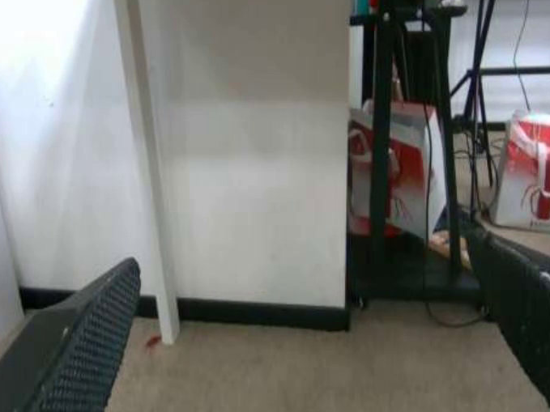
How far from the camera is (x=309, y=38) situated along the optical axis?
2.726 ft

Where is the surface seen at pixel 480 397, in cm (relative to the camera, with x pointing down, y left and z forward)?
(29.0, -41.5, 79.1)

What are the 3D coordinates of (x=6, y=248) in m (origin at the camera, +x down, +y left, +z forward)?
(0.085, 0.703, 1.020)

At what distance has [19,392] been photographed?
0.225 feet

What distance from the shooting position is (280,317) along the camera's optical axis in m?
0.995

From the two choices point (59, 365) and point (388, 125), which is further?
point (388, 125)

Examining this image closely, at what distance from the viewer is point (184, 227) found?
97.5 centimetres

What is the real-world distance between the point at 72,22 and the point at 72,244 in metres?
0.420

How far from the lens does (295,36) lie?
0.833 meters

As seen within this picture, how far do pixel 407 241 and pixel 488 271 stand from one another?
3.698 ft

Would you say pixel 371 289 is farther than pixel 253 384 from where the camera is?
Yes

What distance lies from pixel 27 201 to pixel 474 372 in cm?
112.7

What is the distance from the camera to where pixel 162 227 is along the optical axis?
90.5cm

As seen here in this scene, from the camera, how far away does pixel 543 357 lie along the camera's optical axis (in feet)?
0.287

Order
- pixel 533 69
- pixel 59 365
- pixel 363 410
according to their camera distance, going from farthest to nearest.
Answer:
pixel 533 69, pixel 363 410, pixel 59 365

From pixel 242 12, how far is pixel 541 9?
2571mm

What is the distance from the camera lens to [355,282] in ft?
3.362

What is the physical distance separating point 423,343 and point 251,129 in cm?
55.0

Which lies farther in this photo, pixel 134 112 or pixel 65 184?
pixel 65 184

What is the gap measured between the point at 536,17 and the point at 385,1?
90.03 inches

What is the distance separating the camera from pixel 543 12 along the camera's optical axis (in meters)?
2.582

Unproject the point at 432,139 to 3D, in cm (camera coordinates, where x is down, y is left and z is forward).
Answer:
(-12.4, -40.3, 101.7)

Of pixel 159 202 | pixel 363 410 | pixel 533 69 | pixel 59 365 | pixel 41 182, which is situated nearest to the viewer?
pixel 59 365
